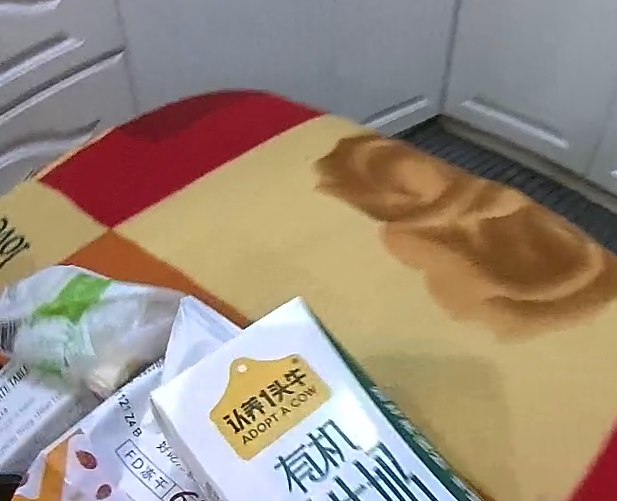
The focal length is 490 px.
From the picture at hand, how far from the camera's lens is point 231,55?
0.792 m

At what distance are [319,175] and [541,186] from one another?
3.603ft

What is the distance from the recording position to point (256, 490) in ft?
0.306

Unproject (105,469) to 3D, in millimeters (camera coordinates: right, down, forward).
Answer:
(-64, 60, 129)

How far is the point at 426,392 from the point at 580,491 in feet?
0.215

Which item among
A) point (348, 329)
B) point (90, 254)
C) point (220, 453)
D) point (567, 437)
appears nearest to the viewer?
point (220, 453)

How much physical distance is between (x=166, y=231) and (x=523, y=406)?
0.194m

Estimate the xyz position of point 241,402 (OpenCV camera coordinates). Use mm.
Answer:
(-16, 34, 107)

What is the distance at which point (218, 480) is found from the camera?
94 millimetres

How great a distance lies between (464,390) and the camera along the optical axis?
16.6cm

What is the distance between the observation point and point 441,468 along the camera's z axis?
10.2 cm

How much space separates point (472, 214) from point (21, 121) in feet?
1.965

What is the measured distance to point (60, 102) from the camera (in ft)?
1.985

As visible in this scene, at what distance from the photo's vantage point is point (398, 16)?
1038 millimetres

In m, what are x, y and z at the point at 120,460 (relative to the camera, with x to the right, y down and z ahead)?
(-0.060, 0.059, 0.133)

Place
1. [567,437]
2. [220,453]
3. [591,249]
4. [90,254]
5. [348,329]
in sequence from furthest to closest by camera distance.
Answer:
[90,254] → [591,249] → [348,329] → [567,437] → [220,453]

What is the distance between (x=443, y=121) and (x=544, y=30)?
43.5cm

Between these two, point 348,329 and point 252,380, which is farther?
point 348,329

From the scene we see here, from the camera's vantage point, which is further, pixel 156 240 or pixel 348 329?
pixel 156 240

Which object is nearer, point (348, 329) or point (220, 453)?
point (220, 453)

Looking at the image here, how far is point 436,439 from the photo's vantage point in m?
0.152

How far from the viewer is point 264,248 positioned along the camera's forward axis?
23.6 cm

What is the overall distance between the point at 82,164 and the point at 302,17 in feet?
2.147
